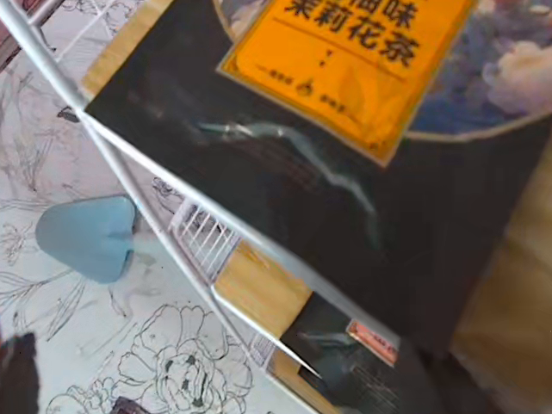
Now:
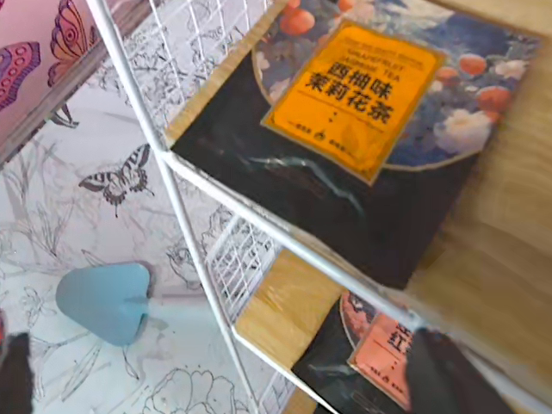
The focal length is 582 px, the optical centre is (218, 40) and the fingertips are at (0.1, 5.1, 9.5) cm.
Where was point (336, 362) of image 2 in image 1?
[332, 330]
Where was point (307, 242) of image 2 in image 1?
[283, 257]
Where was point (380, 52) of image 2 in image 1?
out of view
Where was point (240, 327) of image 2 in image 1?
[221, 287]
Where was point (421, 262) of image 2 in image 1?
[473, 296]
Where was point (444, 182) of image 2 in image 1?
[506, 161]
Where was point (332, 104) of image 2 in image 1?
[324, 39]
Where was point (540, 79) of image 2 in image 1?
out of view
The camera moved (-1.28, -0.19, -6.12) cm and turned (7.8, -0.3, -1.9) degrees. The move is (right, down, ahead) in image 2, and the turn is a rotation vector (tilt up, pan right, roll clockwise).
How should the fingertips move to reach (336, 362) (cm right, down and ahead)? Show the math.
In image 1: (332, 330)
Lens distortion: small
Corrected for the turn = (332, 330) rotated by (-7.8, 0.3, 1.9) degrees = (333, 441)
Parallax in y = 441 - 362 = 79 px
Pixels from centre = 441 - 40 = 401 px
Depth = (focal length * move down - pixels from centre * move ahead) / parallax = (582 * (-0.19) - 401 * (-6.12)) / 79 = (-110.58 - (-2454.12)) / 79 = 2343.54 / 79 = 29.7 cm
Right of the camera ~ 6.0 cm
Down from the camera ~ 15.4 cm
From the fingertips = (right, down, depth) - fingertips = (6.0, 15.4, 29.7) - (0.1, 5.1, 9.5) = (5.9, 10.3, 20.2) cm
Between the fingers? no
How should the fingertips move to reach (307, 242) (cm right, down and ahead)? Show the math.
In image 1: (283, 257)
Lens distortion: small
Corrected for the turn = (283, 257) rotated by (-7.8, 0.3, 1.9) degrees = (281, 355)
Parallax in y = 355 - 242 = 113 px
Pixels from centre = 355 - 40 = 315 px
Depth = (focal length * move down - pixels from centre * move ahead) / parallax = (582 * (-0.19) - 315 * (-6.12)) / 113 = (-110.58 - (-1927.8)) / 113 = 1817.22 / 113 = 16.1 cm
Right of the camera ~ 2.5 cm
Down from the camera ~ 5.2 cm
From the fingertips = (right, down, depth) - fingertips = (2.5, 5.2, 16.1) - (0.1, 5.1, 9.5) = (2.4, 0.1, 6.6) cm
Between the fingers? no
